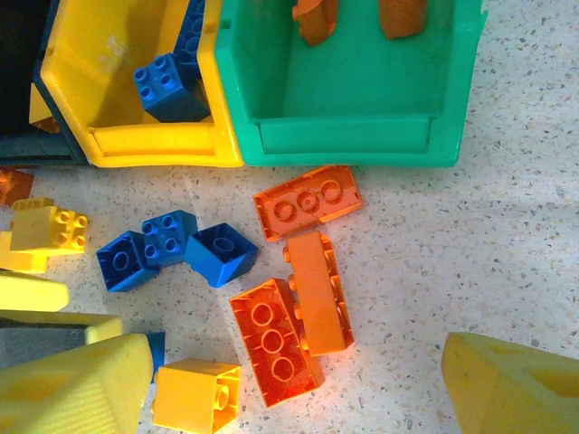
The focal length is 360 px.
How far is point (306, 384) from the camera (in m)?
0.190
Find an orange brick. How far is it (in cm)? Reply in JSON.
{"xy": [322, 194], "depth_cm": 22.0}
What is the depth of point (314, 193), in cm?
22.4
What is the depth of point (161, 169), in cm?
27.4
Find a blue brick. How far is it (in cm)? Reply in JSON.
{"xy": [220, 253], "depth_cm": 21.4}
